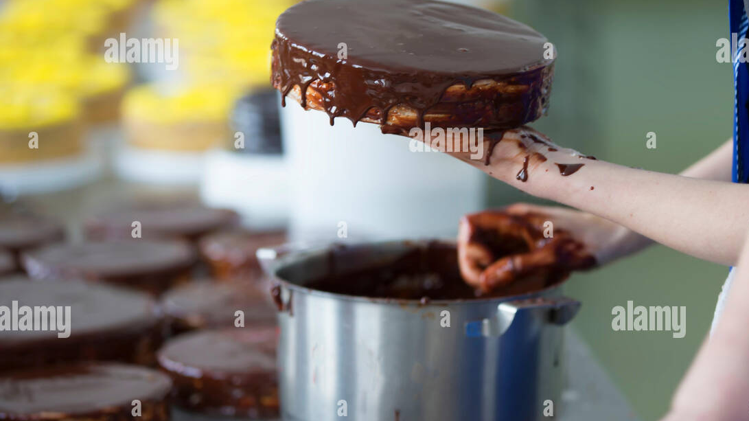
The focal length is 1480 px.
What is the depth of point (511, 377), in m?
1.252
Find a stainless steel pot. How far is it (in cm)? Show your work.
Position in the image: (416, 356)
Edges: (279, 338), (563, 378)
Apparent size = sqrt((563 - 279)**2 + (378 - 338)**2) = 287 px
Real size ~ 23.9 cm
Depth = focal length * real size / apparent size = 1480 * 23.9 / 287 = 123.2 cm
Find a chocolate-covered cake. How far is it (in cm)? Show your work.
Position in the image: (410, 62)
Edges: (274, 49), (550, 78)
Apparent size = sqrt((550 - 274)**2 + (78 - 49)**2) = 278 px
Real size ~ 22.1 cm
Depth = focal length * real size / apparent size = 1480 * 22.1 / 278 = 117.7 cm
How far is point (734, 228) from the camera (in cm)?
109.2
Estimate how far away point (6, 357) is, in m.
1.501
